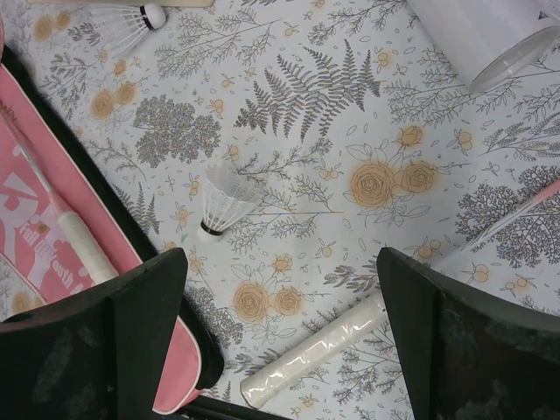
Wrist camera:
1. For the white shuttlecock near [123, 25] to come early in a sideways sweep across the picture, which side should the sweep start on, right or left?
left
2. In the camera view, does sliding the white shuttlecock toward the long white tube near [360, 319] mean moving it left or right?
right
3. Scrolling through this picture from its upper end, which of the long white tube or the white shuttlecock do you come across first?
the white shuttlecock
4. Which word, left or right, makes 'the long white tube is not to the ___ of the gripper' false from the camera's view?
right
